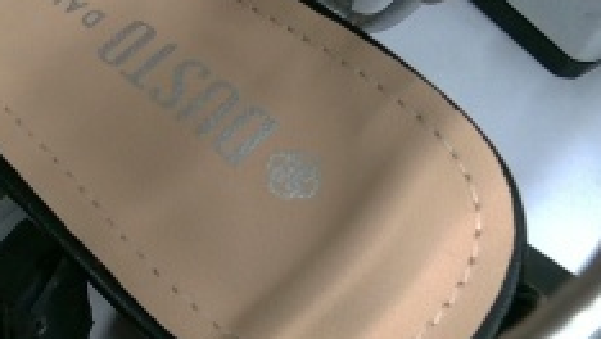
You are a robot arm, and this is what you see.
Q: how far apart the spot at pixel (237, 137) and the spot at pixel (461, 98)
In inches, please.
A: 3.5 inches
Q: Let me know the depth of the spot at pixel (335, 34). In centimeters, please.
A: 8.5 centimeters
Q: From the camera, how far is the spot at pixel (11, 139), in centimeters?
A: 6.7 centimeters
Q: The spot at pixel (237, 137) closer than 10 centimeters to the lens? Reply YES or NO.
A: YES
